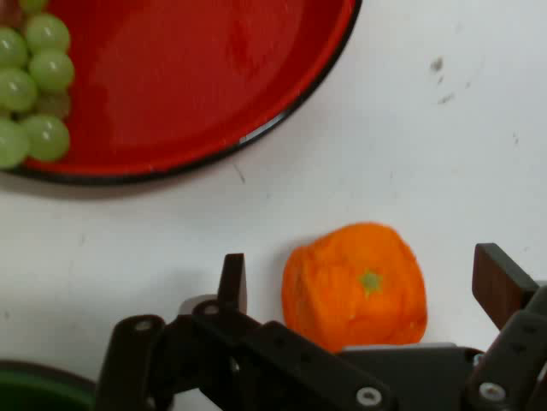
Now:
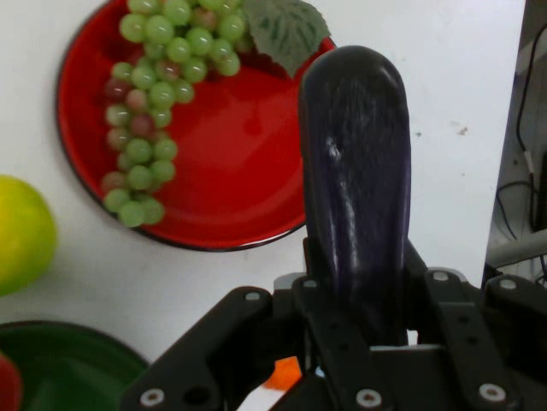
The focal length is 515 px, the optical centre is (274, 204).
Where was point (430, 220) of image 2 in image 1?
[505, 28]
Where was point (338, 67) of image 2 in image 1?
out of view
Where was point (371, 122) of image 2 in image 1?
out of view
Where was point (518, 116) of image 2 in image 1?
out of view
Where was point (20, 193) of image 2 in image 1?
out of view
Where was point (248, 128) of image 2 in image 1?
out of view
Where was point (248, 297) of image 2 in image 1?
on the gripper
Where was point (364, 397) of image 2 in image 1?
on the gripper
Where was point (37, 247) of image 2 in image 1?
out of view
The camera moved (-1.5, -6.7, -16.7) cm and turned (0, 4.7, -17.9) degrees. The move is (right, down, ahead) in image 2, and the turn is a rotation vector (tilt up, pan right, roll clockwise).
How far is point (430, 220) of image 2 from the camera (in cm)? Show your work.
Same point in image 1: (505, 28)
Lens distortion: small
Without the rotation = (505, 28) rotated by (0, -4.7, 17.9) degrees = (497, 105)
Shift in y = 105 − 220 = -115 px
Pixels from centre = 105 − 204 = -99 px
Depth = (focal length × move down − pixels from centre × move ahead) ÷ shift = (515 × (-6.7) − (-99) × (-16.7)) ÷ (-115) = (-3450.5 − 1653.3) ÷ (-115) = -5103.8 ÷ (-115) = 44.4 cm
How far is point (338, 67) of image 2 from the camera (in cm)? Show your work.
Same point in image 1: out of view, so can't triangulate
Estimated depth ≈ 16.5 cm
